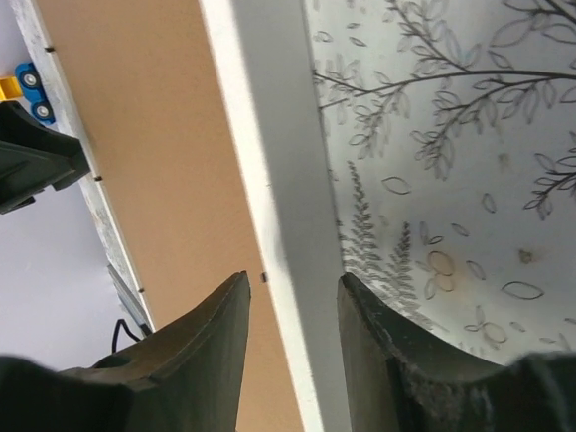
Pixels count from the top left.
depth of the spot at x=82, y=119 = 381 millimeters
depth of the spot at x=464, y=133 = 105 millimeters
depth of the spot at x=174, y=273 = 335 millimeters
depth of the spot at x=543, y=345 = 108 millimeters
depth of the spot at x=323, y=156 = 153 millimeters
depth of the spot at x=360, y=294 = 114 millimeters
